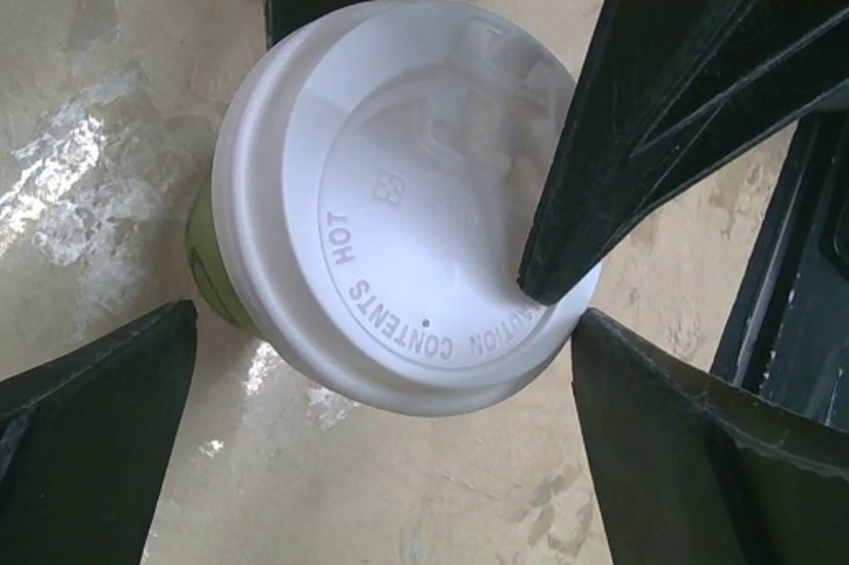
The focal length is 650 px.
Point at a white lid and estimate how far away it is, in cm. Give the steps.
Pixel: (387, 147)
Edges: (376, 4), (426, 414)
Size in the image = sqrt((426 - 376)^2 + (414 - 4)^2) = 413 px
True size: about 8.0 cm
Distance from the camera = focal length * true size / size in the image = 650 * 8.0 / 413 = 12.6 cm
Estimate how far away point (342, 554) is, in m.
0.232
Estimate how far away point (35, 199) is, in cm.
19.5
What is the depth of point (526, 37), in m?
0.140
